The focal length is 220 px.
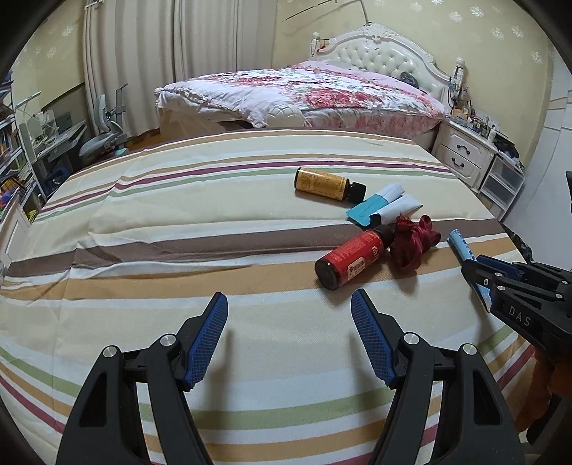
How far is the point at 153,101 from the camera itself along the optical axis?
5.797ft

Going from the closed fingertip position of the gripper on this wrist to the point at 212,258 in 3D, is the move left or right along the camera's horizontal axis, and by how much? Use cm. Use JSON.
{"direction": "left", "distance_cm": 5.8}

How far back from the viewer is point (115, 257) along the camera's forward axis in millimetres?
151

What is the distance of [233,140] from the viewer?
1.028 ft

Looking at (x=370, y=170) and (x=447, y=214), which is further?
(x=370, y=170)

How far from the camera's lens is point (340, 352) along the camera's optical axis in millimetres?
116

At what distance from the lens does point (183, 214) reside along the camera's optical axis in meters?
0.192

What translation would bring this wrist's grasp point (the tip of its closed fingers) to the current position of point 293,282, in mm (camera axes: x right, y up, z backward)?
(3, 6, -18)

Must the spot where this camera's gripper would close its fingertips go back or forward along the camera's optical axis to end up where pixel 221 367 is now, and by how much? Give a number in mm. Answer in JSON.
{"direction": "back", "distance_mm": 24}

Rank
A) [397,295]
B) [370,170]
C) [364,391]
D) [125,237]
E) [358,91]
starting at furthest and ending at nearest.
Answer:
[358,91]
[370,170]
[125,237]
[397,295]
[364,391]

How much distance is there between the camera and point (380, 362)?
0.072 meters

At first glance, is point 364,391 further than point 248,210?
No

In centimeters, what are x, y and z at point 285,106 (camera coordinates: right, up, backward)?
(-0.7, 30.9, -43.7)

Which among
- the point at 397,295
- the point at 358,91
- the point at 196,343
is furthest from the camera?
the point at 358,91

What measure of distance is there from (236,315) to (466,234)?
24.7 centimetres

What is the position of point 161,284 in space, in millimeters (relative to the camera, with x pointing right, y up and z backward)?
(-94, -33, -140)

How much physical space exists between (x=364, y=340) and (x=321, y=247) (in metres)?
0.088

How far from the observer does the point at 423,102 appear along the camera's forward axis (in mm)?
1058

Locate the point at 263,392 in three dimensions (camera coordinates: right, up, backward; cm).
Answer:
(-1.4, -8.3, -9.9)

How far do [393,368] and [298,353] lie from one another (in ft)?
0.213

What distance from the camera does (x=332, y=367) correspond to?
0.110 m

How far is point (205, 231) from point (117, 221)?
11.2 cm

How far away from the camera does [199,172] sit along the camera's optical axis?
9.70 inches

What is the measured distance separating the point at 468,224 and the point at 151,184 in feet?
1.298

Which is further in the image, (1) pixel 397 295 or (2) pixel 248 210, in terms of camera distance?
(2) pixel 248 210

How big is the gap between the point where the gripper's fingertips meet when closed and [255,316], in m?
0.024

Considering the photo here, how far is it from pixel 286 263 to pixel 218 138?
0.899ft
